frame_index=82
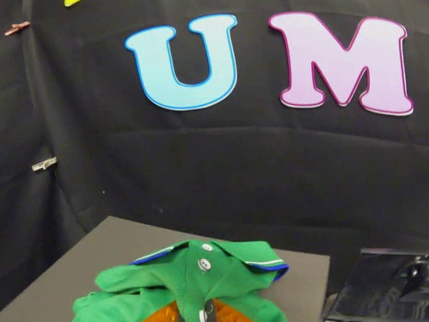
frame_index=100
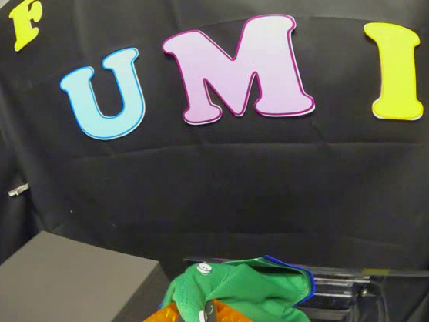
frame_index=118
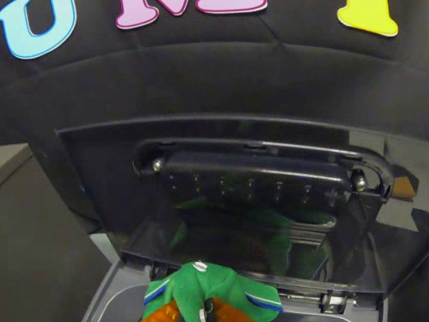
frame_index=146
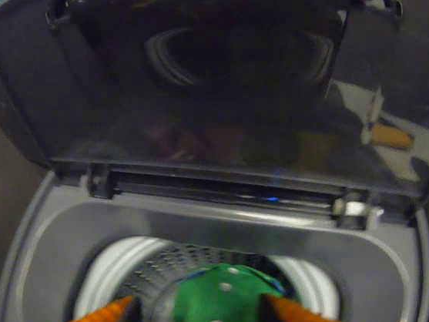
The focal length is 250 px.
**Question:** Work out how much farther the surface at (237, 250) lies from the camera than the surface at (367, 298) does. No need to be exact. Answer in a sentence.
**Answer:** The surface at (237, 250) is more remote from the camera than the surface at (367, 298) by 8 cm.

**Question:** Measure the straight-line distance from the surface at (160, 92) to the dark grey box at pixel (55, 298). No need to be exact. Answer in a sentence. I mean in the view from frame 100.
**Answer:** Measured point to point, the surface at (160, 92) and the dark grey box at pixel (55, 298) are 62 cm apart.

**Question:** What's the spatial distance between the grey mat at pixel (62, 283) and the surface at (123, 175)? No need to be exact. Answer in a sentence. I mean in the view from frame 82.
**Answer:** A string stretched from the grey mat at pixel (62, 283) to the surface at (123, 175) would measure 63 cm.

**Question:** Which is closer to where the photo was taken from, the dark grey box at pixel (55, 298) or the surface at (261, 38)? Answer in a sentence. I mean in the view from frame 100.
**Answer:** Checking the dark grey box at pixel (55, 298) against the surface at (261, 38), the one with less depth is the dark grey box at pixel (55, 298).

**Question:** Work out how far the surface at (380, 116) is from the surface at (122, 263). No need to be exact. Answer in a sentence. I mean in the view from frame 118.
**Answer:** The surface at (380, 116) and the surface at (122, 263) are 70 cm apart.

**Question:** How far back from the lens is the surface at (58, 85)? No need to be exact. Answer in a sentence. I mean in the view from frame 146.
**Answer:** The distance from the camera to the surface at (58, 85) is 17 cm.

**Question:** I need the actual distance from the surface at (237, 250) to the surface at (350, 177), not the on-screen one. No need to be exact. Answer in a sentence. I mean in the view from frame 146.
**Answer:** The estimated distance from the surface at (350, 177) to the surface at (237, 250) is 14 cm.

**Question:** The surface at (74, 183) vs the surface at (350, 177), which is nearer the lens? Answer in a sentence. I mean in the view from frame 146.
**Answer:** Weighing the surface at (74, 183) against the surface at (350, 177) for camera distance, the nearer is the surface at (350, 177).

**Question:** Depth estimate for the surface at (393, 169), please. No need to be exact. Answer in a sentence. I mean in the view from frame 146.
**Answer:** From the lens, the surface at (393, 169) is about 17 cm away.

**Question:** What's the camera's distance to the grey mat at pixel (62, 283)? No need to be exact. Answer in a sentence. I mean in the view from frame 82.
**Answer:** Relative to the camera, the grey mat at pixel (62, 283) sits at a depth of 28 cm.

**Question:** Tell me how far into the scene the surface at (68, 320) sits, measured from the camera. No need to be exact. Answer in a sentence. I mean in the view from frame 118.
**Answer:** By my estimate, the surface at (68, 320) is 23 cm from the camera.

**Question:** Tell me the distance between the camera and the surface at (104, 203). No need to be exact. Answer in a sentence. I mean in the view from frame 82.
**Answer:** From where the picture was taken, the surface at (104, 203) is about 98 cm away.

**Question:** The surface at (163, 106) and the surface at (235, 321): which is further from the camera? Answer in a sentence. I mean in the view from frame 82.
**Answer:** Between the surface at (163, 106) and the surface at (235, 321), the greater distance from the camera belongs to the surface at (163, 106).

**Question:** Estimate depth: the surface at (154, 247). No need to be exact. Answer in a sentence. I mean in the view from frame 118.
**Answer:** The distance between the lens and the surface at (154, 247) is 28 cm.

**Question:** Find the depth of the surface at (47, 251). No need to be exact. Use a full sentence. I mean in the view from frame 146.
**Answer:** The camera's distance to the surface at (47, 251) comes out to 20 cm.

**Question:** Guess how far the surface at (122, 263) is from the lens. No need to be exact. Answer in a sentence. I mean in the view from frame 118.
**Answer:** From the lens, the surface at (122, 263) is about 33 cm away.

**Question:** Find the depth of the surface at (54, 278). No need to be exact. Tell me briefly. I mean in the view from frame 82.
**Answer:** The surface at (54, 278) is at a depth of 29 cm.

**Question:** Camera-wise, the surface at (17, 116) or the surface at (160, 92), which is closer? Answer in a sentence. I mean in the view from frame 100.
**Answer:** Between the surface at (17, 116) and the surface at (160, 92), the one that comes first in depth is the surface at (160, 92).

